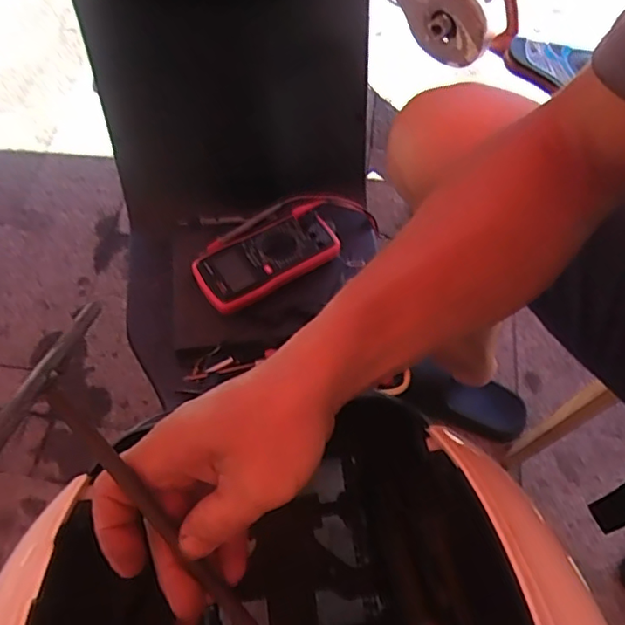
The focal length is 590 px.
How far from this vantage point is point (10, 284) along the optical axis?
1031mm

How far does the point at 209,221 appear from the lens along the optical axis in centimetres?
80.4

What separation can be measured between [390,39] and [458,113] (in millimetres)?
1030

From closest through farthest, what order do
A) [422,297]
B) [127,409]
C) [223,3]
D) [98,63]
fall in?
[422,297] → [223,3] → [98,63] → [127,409]

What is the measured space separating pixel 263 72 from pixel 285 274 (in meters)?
0.306

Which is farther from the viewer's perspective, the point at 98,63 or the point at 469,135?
the point at 98,63

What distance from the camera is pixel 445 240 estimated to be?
0.317 metres

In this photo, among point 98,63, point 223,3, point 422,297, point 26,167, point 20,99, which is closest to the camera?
point 422,297

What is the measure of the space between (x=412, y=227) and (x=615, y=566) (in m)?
0.795

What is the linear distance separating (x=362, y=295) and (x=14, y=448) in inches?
32.48

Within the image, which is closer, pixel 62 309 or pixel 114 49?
pixel 114 49

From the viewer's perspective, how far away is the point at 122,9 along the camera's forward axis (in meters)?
0.607

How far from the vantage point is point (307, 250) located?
29.36 inches

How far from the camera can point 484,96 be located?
0.441m

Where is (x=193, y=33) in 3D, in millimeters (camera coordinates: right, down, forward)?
(-136, -319, 670)

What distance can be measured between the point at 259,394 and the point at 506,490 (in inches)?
6.43

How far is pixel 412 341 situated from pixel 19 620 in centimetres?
24.4

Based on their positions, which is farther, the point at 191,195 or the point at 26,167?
the point at 26,167

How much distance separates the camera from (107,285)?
1.102 meters

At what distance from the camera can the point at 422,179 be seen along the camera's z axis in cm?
47.0

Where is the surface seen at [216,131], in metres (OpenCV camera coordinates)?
(-0.147, -0.276, 0.895)

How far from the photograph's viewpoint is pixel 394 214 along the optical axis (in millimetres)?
1171

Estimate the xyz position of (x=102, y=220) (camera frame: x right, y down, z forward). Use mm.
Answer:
(-388, -170, 1086)
